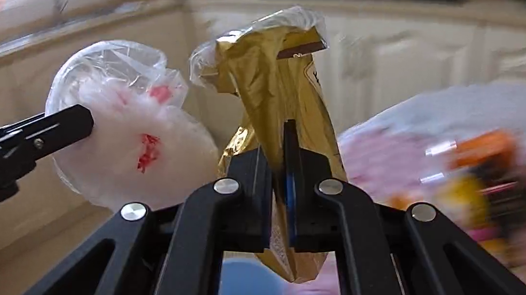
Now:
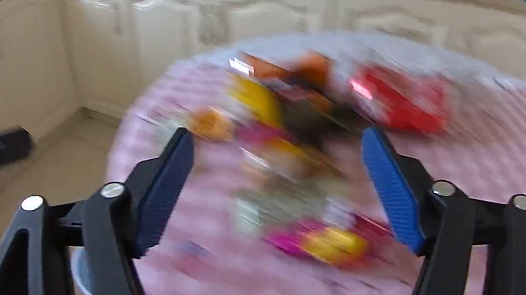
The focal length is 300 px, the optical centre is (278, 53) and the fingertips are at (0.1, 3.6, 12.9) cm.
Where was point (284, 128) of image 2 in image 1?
[487, 227]
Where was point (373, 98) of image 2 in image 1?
out of view
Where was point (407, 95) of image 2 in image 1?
out of view
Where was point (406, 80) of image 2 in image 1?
out of view
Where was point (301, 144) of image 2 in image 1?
[500, 238]
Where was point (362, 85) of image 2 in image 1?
out of view
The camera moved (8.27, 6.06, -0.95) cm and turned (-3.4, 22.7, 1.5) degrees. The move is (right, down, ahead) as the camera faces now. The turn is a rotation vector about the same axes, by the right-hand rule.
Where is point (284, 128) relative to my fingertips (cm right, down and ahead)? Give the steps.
Match in image 1: (487, 227)
Lens distortion: too large to triangulate
Estimated depth ≈ 21.6 cm
Right of the camera = (x − centre x) × depth / focal length = (284 − 278) × 21.6 / 300 = 0.4 cm
Down from the camera = (y − centre y) × depth / focal length = (128 − 53) × 21.6 / 300 = 5.4 cm
Offset = (right, down, depth) − fingertips = (0.4, 5.4, 21.6) − (0.1, 3.6, 12.9) = (0.3, 1.8, 8.7) cm
Is that point where the fingertips would close? no
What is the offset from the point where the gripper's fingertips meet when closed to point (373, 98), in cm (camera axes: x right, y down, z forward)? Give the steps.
Match in image 1: out of view, so can't triangulate
Estimated depth ≈ 26.6 cm
Right of the camera ≈ 8.8 cm
Down from the camera ≈ 4.1 cm
Offset = (right, down, depth) − fingertips = (8.8, 4.1, 26.6) − (0.1, 3.6, 12.9) = (8.7, 0.5, 13.7) cm
Is that point where the fingertips would close? no
